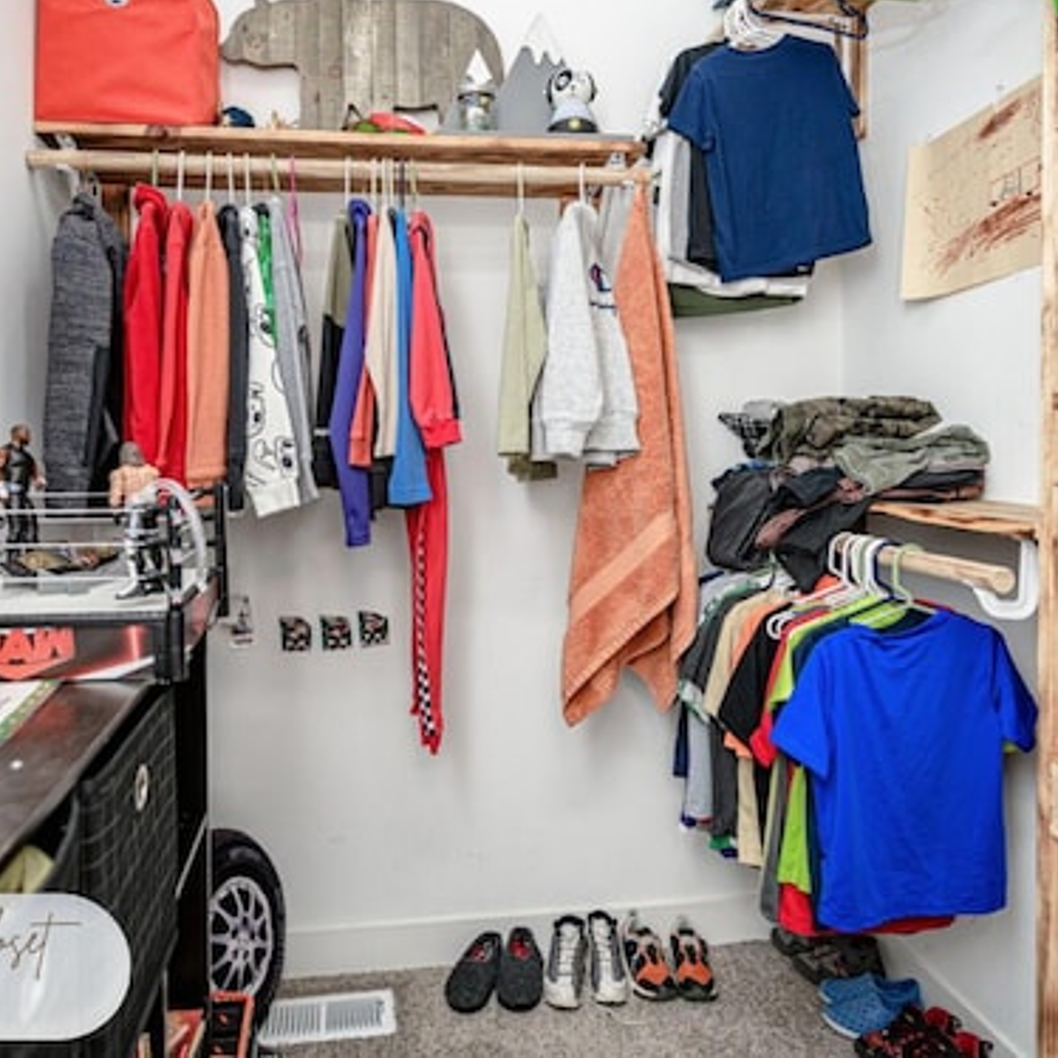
### Tell me the distance from the camera to the closet rod seen at x=326, y=173.
6.3 ft.

### Give the true size of the closet rod seen at x=326, y=173 along its longest axis.
3.9 ft.

